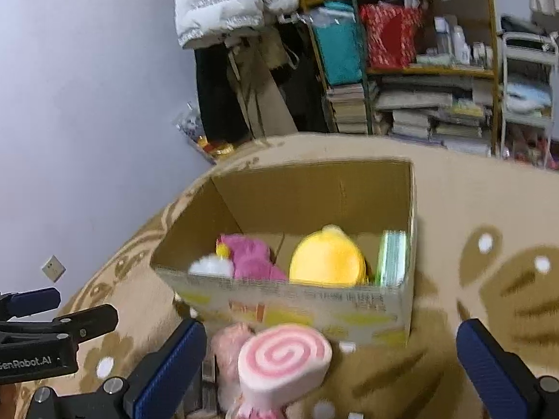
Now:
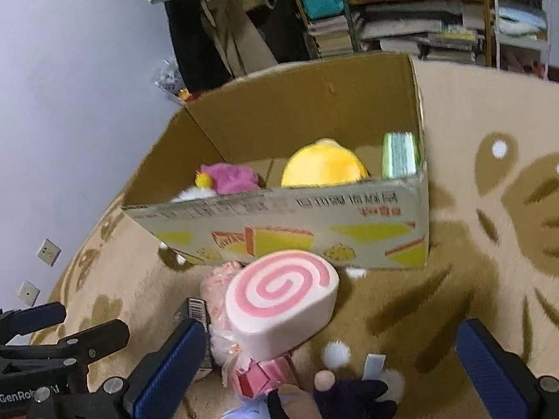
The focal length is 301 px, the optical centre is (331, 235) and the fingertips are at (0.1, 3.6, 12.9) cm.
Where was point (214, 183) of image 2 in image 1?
[231, 254]
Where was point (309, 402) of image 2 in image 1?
out of view
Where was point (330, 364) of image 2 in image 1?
out of view
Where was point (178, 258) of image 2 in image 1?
[190, 311]
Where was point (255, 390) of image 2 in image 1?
out of view
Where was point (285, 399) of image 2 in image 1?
out of view
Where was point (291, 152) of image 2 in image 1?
[301, 235]
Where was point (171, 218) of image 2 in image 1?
[195, 284]
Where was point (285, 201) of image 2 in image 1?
[295, 291]
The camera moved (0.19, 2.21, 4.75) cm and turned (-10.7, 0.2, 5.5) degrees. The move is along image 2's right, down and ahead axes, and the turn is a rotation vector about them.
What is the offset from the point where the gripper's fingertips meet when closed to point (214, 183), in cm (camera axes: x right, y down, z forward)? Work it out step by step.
Match in image 1: (231, 254)
Lens distortion: too large to triangulate
Estimated depth ≈ 27.7 cm
Right of the camera ≈ -11.6 cm
Down from the camera ≈ -5.1 cm
Offset = (right, down, depth) - fingertips = (-11.6, -5.1, 27.7) - (0.1, 3.6, 12.9) = (-11.7, -8.7, 14.8) cm
Between the fingers? no
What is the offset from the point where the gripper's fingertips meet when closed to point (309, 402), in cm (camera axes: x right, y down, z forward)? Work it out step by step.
Match in image 1: out of view, so can't triangulate
Estimated depth ≈ 16.2 cm
Right of the camera ≈ -1.3 cm
Down from the camera ≈ 10.2 cm
Offset = (right, down, depth) - fingertips = (-1.3, 10.2, 16.2) - (0.1, 3.6, 12.9) = (-1.4, 6.6, 3.3) cm
Between the fingers? no
